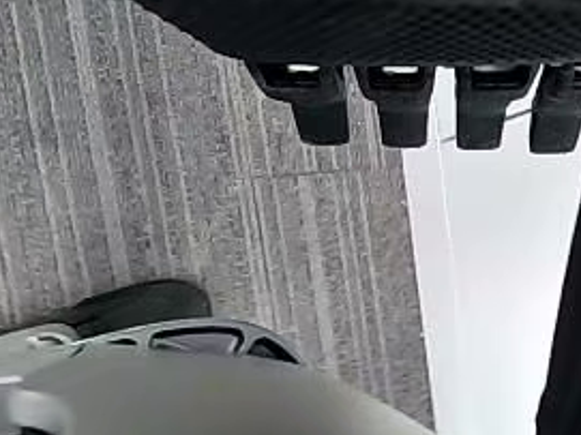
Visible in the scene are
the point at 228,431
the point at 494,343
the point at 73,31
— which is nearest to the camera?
the point at 228,431

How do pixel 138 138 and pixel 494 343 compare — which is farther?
pixel 138 138

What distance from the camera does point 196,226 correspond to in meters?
0.624

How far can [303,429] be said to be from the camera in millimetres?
70

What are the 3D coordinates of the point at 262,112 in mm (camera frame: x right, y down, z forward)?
(-23, -99, 634)

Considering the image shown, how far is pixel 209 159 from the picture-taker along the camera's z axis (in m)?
0.627

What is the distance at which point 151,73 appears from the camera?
62.3cm

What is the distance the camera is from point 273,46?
0.291ft

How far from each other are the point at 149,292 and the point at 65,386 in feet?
1.714

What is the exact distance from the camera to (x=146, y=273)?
24.28 inches

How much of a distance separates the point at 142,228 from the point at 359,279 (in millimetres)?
203

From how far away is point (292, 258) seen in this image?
63.5 centimetres

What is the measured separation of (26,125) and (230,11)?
22.41 inches

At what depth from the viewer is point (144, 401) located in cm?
7.8

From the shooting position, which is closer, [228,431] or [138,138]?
[228,431]

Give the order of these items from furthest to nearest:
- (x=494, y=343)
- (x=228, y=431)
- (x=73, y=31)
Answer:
1. (x=73, y=31)
2. (x=494, y=343)
3. (x=228, y=431)

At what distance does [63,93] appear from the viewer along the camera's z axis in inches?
24.10

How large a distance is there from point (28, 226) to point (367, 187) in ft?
0.966

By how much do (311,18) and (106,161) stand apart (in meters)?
0.559

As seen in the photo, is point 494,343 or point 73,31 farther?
point 73,31

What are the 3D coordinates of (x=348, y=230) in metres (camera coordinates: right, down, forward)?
(0.058, 0.012, 0.643)

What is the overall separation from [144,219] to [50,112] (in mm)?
114

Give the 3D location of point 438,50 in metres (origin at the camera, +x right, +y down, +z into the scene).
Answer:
(0.019, -0.022, 0.082)
